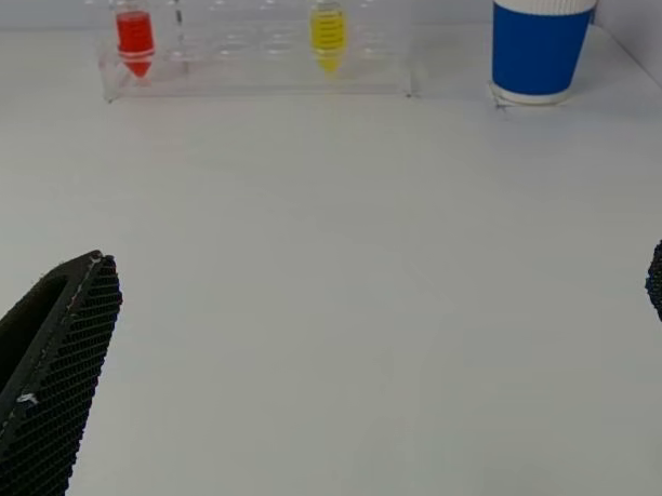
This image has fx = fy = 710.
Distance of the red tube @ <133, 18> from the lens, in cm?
53.6cm.
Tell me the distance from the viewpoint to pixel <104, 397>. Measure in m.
0.292m.
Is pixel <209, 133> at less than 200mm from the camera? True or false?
False.
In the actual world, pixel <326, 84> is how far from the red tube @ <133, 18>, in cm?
15.1cm.
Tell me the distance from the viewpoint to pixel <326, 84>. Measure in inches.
22.0in.
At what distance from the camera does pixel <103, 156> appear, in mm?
477mm.
